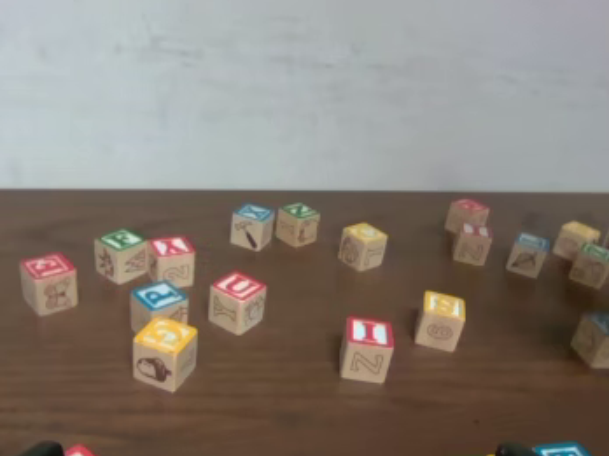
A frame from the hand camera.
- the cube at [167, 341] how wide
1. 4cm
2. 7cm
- 1
